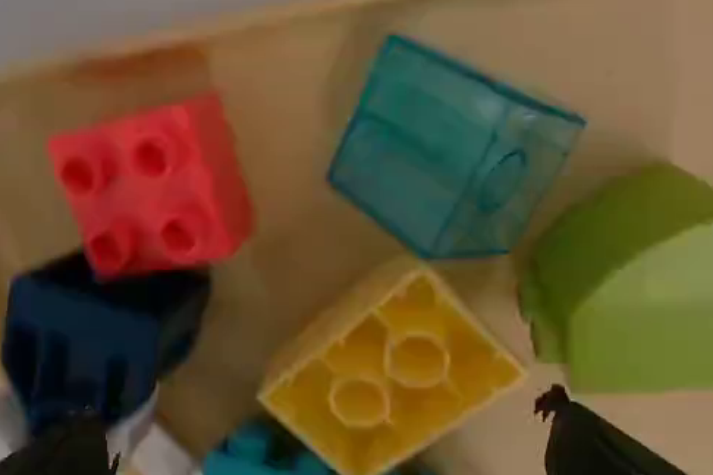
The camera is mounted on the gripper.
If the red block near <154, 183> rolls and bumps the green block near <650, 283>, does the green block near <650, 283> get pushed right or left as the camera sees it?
Right
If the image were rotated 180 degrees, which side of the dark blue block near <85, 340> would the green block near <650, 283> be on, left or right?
Left
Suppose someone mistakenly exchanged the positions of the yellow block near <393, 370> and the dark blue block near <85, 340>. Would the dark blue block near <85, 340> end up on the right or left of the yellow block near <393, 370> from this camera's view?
Right
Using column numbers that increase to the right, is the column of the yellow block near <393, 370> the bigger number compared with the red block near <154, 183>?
Yes
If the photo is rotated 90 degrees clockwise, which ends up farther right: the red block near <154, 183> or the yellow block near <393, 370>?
The red block
